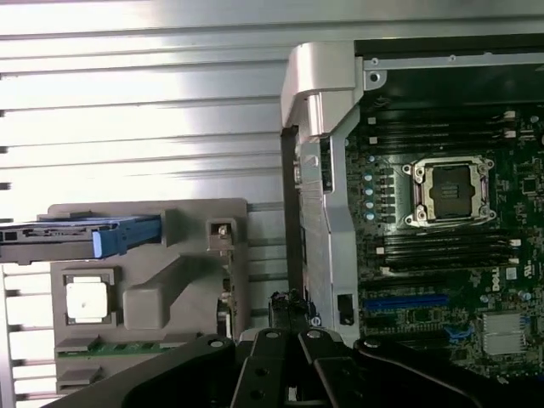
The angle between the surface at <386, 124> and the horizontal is 9°.
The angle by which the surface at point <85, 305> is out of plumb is 89°.
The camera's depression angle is 88°.
